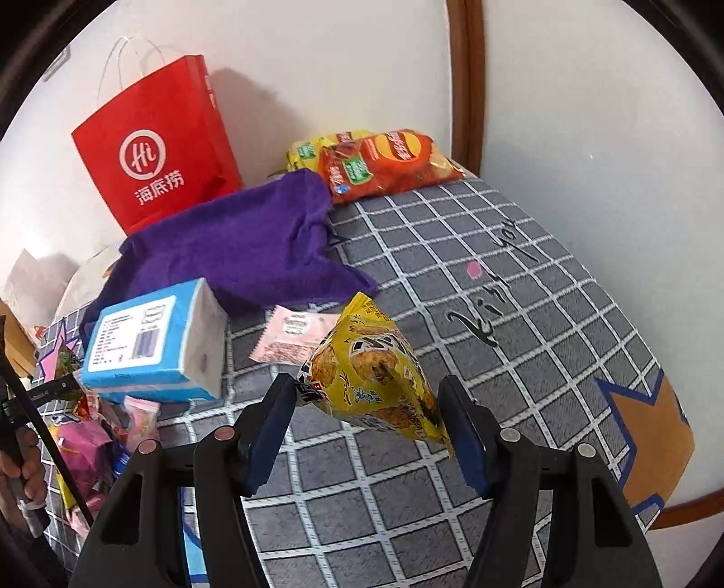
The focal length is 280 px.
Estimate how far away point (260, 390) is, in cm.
19.7
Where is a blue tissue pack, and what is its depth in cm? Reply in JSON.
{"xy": [154, 344], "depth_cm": 16.5}
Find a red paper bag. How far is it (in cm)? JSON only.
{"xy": [159, 145], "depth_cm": 26.3}
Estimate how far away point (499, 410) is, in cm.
16.8
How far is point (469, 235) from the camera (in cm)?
29.1
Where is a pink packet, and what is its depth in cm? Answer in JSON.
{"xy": [294, 337], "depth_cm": 20.7}
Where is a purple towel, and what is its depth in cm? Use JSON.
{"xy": [245, 244], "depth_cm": 31.6}
